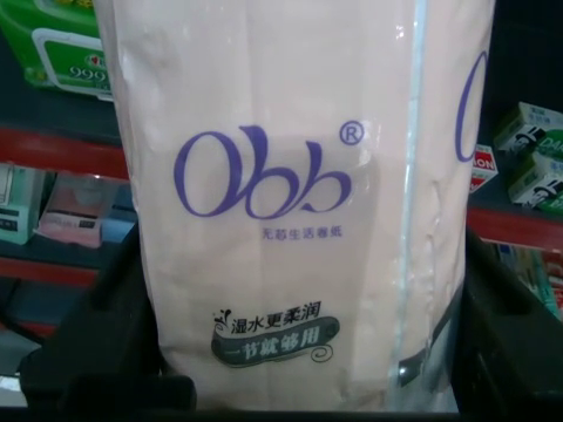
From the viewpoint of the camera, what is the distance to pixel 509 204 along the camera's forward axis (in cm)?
44.3

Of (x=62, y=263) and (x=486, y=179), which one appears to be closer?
(x=486, y=179)

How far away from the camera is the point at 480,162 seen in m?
0.410

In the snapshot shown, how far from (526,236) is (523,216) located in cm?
2.9

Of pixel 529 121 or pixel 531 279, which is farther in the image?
pixel 531 279

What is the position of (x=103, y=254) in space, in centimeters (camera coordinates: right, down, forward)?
(-33.6, 8.3, 71.0)

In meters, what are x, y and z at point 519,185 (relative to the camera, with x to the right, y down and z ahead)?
(0.260, -0.028, 0.437)

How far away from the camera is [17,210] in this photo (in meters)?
0.673

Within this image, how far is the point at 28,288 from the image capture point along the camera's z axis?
988 millimetres

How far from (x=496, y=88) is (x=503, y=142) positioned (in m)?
0.137

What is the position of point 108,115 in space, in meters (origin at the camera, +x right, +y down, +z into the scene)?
(-0.177, -0.097, 0.384)

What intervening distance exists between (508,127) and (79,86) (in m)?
0.482

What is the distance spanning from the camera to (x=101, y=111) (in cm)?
38.5

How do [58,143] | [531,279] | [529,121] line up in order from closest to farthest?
1. [58,143]
2. [529,121]
3. [531,279]

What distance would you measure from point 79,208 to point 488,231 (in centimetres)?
68.3

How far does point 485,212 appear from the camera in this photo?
1.424ft

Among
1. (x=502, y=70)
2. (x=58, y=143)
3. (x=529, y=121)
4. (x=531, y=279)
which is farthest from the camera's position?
(x=531, y=279)

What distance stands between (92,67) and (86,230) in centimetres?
44.9

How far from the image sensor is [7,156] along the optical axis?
0.372m

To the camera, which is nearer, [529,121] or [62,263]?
[529,121]

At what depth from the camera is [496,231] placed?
1.470ft

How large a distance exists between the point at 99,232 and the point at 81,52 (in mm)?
462

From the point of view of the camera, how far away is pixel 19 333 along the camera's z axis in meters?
0.954
